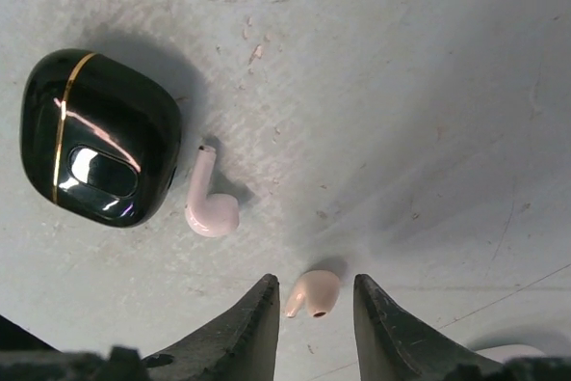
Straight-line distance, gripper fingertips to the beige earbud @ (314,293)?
Estimated at 1.1 cm.

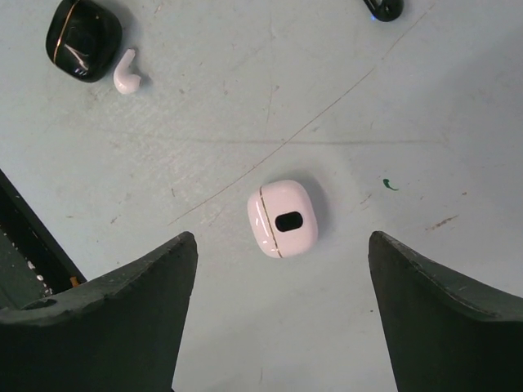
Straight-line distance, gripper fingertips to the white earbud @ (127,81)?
Estimated at 17.7 cm.

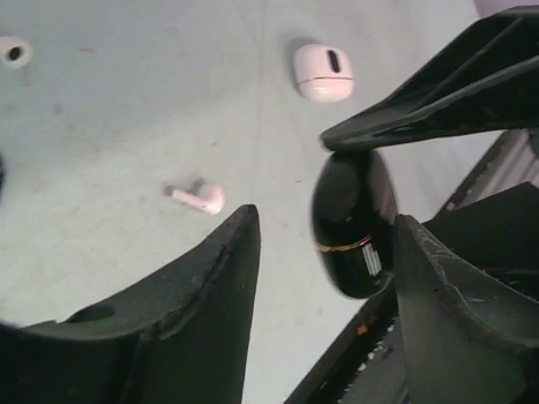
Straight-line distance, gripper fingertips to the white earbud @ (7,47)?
Estimated at 17.3 cm.

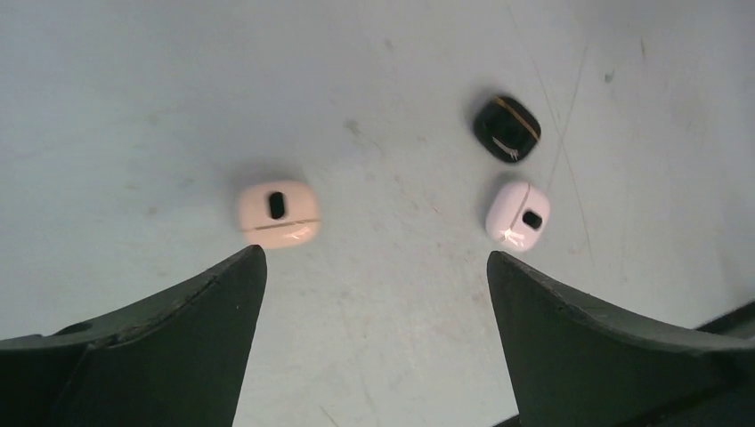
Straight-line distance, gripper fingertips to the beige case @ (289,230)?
Estimated at 12.1 cm.

